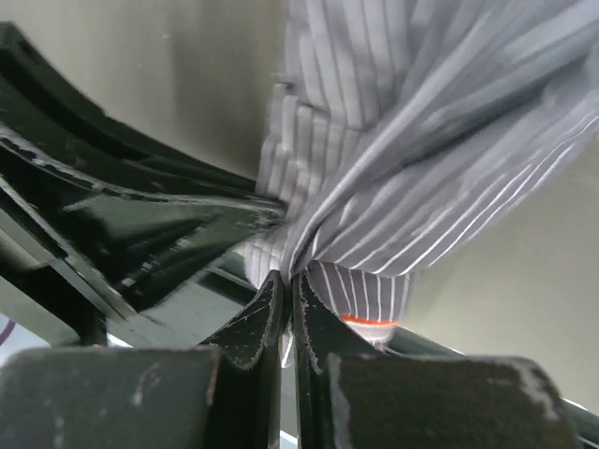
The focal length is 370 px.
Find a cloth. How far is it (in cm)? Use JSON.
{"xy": [423, 114], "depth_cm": 12.2}
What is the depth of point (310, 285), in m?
0.123
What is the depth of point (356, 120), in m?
0.137
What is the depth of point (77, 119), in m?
0.121
